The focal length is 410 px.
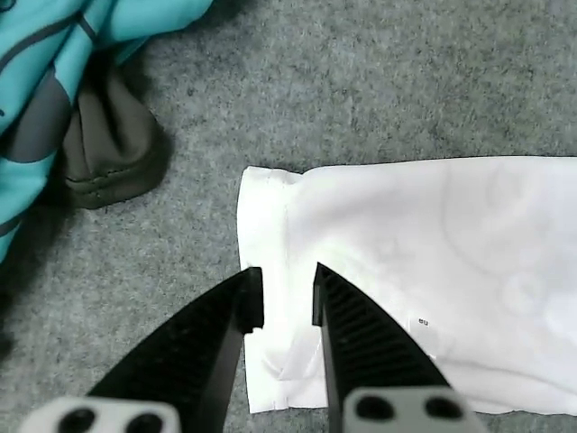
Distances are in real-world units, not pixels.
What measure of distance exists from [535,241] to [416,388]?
0.530 feet

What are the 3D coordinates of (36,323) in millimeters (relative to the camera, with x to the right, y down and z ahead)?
(-118, 54, 199)

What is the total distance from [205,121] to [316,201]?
65mm

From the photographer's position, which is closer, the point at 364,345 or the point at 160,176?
the point at 364,345

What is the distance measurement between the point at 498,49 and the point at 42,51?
20.1 centimetres

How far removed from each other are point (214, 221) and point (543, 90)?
0.174 meters

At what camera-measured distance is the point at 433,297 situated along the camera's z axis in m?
0.204

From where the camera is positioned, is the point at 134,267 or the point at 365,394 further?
the point at 134,267

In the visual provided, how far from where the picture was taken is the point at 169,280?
0.654 feet

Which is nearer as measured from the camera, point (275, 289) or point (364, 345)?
point (364, 345)

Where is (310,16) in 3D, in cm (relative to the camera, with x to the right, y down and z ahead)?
(1.5, -9.2, 19.6)

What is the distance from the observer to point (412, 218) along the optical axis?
0.201 m

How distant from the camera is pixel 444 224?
0.662 ft

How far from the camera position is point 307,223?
7.68 inches

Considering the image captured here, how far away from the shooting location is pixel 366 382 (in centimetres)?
8.3

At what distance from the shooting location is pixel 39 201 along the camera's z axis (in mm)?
189

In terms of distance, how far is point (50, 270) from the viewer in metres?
0.198
